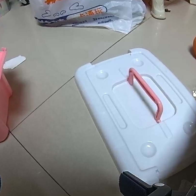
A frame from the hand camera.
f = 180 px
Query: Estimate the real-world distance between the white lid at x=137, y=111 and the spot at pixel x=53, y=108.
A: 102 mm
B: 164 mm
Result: B
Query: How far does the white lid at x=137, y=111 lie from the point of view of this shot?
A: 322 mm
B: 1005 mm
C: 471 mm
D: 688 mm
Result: A
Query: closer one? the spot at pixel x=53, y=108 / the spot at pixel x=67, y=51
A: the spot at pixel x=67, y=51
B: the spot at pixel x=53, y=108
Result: B
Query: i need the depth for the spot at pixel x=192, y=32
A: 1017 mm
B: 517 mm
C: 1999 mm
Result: B
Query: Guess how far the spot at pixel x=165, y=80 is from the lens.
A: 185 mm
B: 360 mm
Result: B
